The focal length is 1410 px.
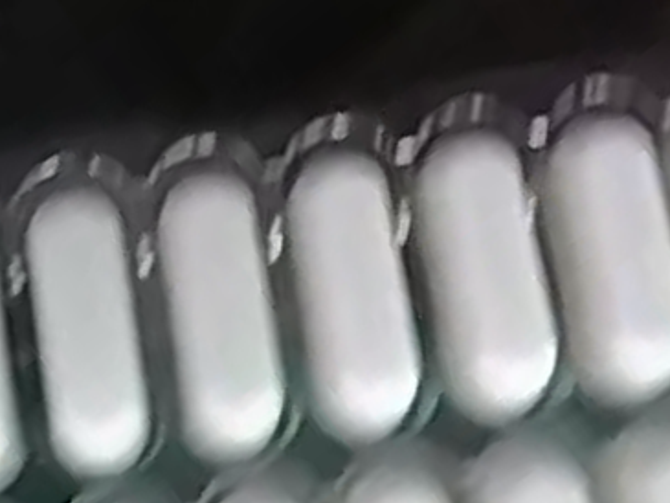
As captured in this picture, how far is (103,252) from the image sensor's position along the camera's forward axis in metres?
0.320

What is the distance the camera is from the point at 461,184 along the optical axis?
331mm

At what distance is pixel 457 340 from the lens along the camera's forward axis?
1.084 feet

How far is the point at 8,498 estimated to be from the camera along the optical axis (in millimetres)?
311

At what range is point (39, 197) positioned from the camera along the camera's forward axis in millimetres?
321

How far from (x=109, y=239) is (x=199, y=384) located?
39 mm

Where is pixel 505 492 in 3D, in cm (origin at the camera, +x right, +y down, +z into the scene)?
(3.7, 5.4, 32.2)

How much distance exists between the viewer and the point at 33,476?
31.6 centimetres

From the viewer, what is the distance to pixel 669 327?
1.096 feet

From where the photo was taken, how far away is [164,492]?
31.3cm

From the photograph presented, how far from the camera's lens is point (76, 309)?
31.9 centimetres

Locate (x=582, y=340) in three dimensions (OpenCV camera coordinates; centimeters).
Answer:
(5.5, 2.1, 33.7)

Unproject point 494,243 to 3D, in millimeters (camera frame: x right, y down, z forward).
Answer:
(35, -2, 330)
